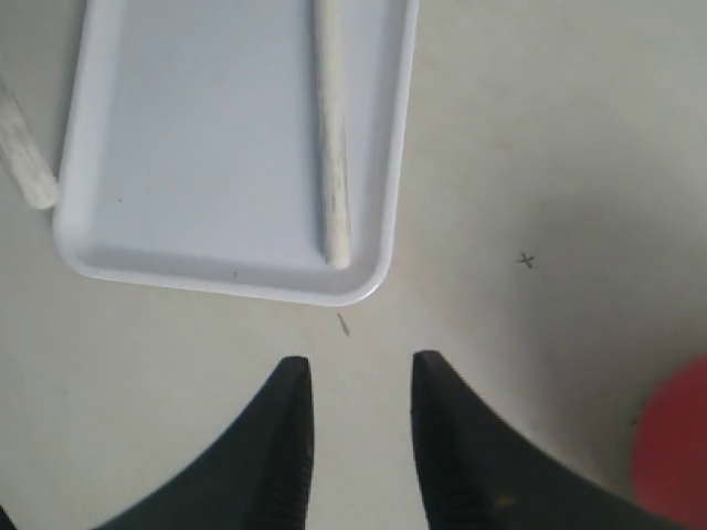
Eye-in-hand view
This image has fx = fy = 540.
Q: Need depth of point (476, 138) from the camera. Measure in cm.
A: 31.2
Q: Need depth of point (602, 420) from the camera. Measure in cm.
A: 28.8
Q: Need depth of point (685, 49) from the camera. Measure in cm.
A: 30.8
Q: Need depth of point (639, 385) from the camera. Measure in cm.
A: 28.8
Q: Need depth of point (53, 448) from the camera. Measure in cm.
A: 32.0
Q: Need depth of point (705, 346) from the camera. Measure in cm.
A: 28.7
